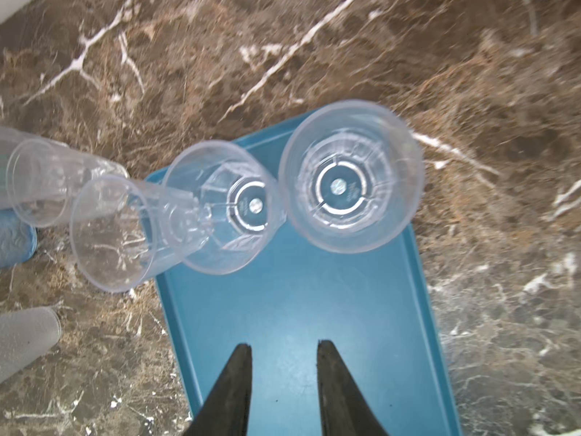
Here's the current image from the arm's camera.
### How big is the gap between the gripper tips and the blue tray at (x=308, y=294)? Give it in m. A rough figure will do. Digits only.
0.16

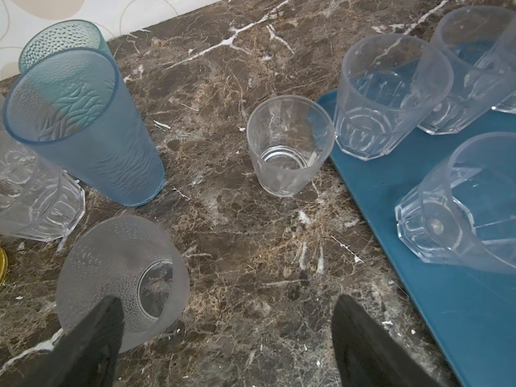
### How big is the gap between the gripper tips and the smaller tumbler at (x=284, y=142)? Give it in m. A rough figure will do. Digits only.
0.23

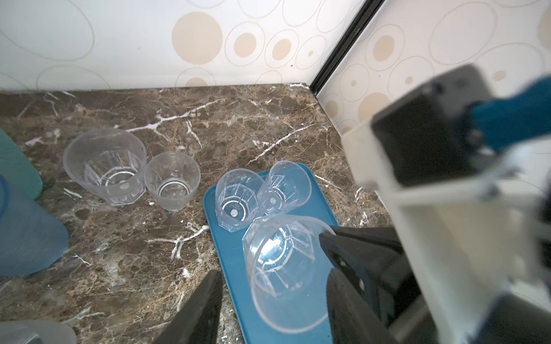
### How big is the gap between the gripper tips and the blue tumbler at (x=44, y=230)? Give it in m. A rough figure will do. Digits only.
0.27

